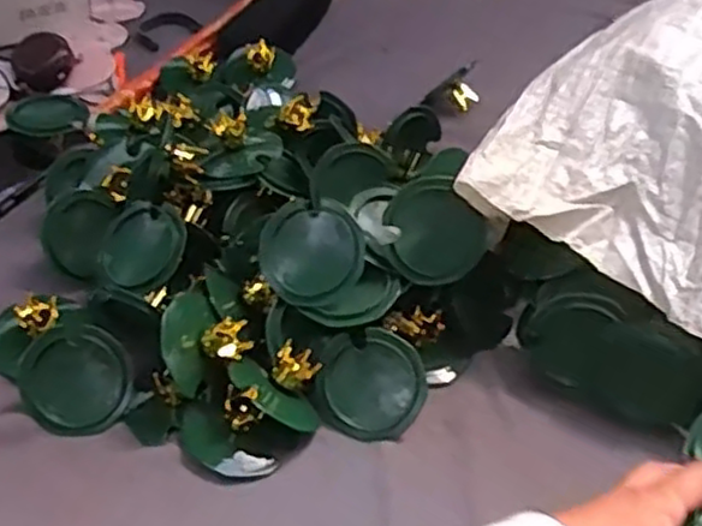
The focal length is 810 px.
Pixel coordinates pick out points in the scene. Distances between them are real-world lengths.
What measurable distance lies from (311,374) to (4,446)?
0.214 meters

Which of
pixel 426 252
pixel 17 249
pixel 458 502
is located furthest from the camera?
pixel 17 249

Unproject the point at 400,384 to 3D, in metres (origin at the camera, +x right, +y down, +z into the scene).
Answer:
(0.034, 0.084, 0.559)

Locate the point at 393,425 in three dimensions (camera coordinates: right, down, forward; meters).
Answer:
(0.029, 0.112, 0.560)

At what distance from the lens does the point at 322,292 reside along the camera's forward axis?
1.839 feet

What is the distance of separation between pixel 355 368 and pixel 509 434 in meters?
0.118

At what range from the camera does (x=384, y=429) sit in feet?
1.833

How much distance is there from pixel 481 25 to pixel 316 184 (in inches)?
20.90

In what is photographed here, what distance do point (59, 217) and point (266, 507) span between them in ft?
0.943

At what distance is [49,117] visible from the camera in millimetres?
793

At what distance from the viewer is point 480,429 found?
0.578 m

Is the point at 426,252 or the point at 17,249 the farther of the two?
the point at 17,249

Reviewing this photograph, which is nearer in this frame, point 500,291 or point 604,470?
point 604,470

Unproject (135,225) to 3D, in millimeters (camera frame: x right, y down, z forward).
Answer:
(-166, -29, 617)

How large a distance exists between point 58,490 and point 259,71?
0.508 metres

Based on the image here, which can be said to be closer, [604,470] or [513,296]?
[604,470]

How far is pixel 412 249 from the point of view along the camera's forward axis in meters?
0.582

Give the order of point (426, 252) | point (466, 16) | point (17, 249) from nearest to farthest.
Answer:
point (426, 252), point (17, 249), point (466, 16)

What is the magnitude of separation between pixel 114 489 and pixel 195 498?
5.5cm

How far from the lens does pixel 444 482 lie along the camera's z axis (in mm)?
541

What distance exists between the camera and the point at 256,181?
2.188 ft

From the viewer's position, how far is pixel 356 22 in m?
1.043

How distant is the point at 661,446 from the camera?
1.861 ft
